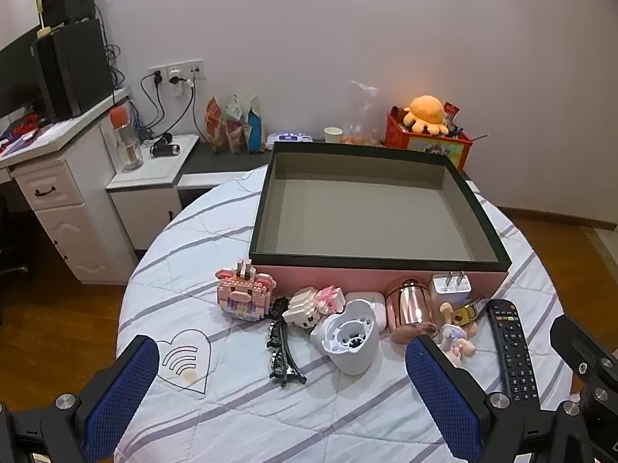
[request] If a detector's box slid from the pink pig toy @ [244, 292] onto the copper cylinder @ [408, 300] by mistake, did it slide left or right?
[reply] right
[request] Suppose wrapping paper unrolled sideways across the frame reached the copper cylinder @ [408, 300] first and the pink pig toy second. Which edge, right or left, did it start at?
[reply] right
